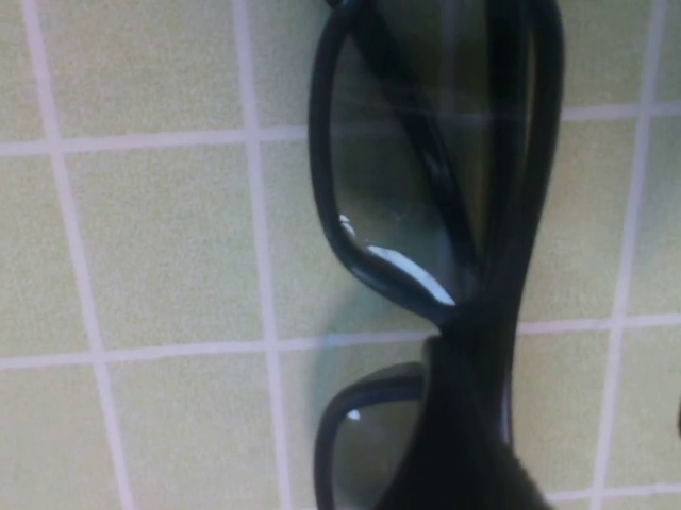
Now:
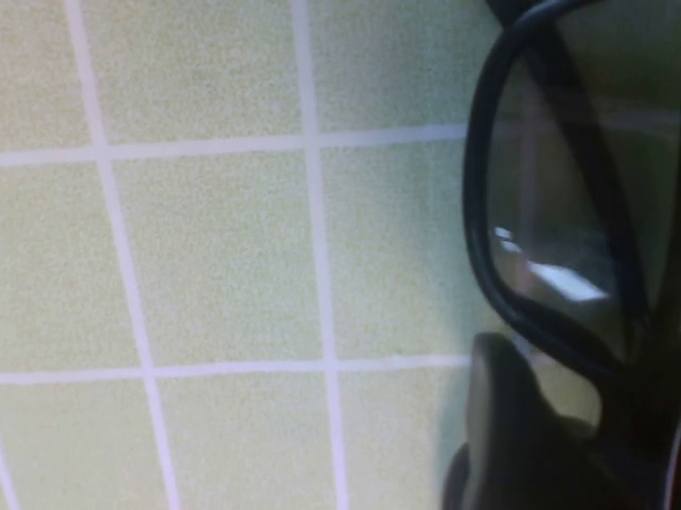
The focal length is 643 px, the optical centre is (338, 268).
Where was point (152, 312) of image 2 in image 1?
[102, 298]
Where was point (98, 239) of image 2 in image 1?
[50, 227]
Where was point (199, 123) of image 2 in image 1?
[148, 119]
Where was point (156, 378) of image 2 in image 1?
[106, 362]
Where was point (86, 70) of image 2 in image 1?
[41, 69]
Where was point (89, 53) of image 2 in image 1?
[45, 53]
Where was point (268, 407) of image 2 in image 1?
[214, 387]
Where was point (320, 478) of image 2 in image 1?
[263, 454]
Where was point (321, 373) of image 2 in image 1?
[264, 352]
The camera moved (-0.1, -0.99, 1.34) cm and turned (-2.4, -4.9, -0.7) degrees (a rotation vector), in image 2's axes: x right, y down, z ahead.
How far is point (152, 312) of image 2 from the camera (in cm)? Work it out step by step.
In image 1: (102, 298)
Lens distortion: small
Without the rotation = (102, 298) rotated by (2.4, 4.9, 0.7) degrees = (163, 268)
Parallax in y = 268 - 312 = -44 px
Pixels from centre = 268 - 268 = 0 px
Depth = (focal length × move down - pixels from centre × move ahead) / parallax = (643 × (-0.99) - 0 × 1.34) / (-44) = (-636.57 - 0) / (-44) = -636.57 / (-44) = 14.5 cm
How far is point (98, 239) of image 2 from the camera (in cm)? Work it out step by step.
In image 1: (50, 227)
Lens distortion: small
Without the rotation = (50, 227) rotated by (2.4, 4.9, 0.7) degrees = (114, 199)
Parallax in y = 199 - 239 = -40 px
Pixels from centre = 199 - 268 = -69 px
Depth = (focal length × move down - pixels from centre × move ahead) / parallax = (643 × (-0.99) - (-69) × 1.34) / (-40) = (-636.57 - (-92.46)) / (-40) = -544.11 / (-40) = 13.6 cm
